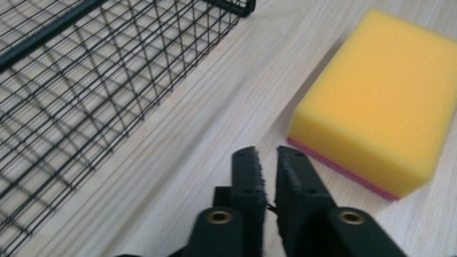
[request] Find the depth of the sponge located at column 381, row 101. Answer in mm.
[reply] 150
[request] What width must the gripper clear to close on the sponge located at column 381, row 101 in mm?
[reply] 68
